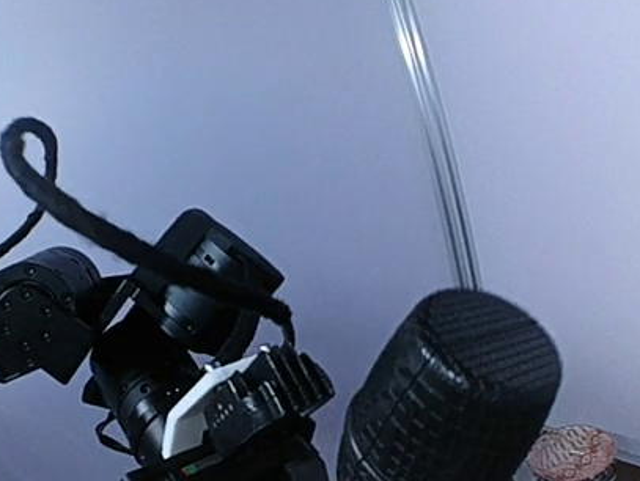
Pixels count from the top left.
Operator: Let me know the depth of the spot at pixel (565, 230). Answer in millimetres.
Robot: 664 millimetres
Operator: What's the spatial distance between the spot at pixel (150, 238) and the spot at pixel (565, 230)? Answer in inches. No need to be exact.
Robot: 21 inches
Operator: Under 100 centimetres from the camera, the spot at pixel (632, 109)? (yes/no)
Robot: Yes
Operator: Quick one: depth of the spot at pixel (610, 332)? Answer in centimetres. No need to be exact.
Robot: 64 centimetres
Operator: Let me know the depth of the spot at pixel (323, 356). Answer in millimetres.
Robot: 713 millimetres
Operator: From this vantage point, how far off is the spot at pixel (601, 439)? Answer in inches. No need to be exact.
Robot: 23 inches
